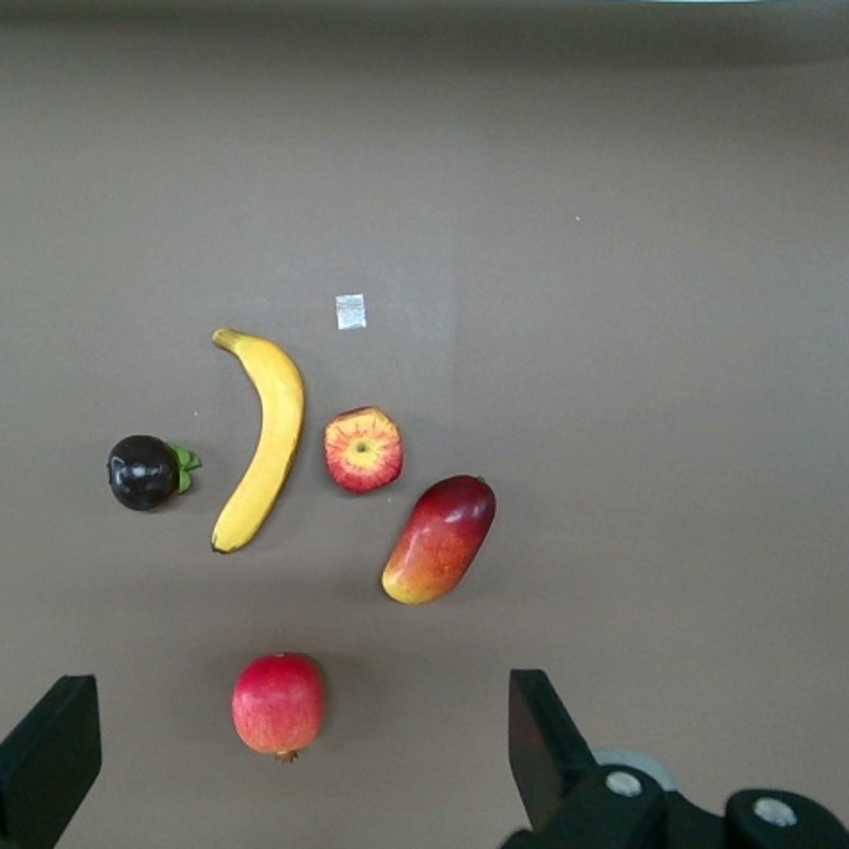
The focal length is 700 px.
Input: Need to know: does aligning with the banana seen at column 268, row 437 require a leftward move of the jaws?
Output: yes
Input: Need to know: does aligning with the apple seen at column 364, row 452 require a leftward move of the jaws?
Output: no
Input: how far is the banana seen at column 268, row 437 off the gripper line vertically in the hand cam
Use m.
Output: 0.015 up
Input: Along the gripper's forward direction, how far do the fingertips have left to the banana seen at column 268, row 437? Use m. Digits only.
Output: 0.414
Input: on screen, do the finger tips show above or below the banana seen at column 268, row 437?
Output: below
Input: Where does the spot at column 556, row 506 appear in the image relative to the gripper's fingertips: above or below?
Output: above
